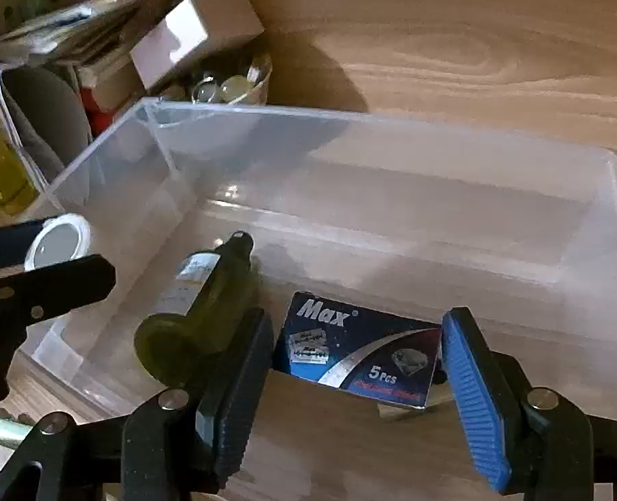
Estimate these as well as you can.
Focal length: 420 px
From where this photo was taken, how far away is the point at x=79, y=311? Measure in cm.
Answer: 21.2 centimetres.
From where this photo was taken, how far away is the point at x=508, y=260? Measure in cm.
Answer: 20.4 centimetres.
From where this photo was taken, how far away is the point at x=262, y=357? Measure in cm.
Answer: 10.8 centimetres.
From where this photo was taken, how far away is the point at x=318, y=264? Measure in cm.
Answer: 22.9 centimetres.
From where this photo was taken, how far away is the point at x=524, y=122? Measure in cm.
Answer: 26.1 centimetres.
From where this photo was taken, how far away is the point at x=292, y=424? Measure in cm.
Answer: 17.3 centimetres.
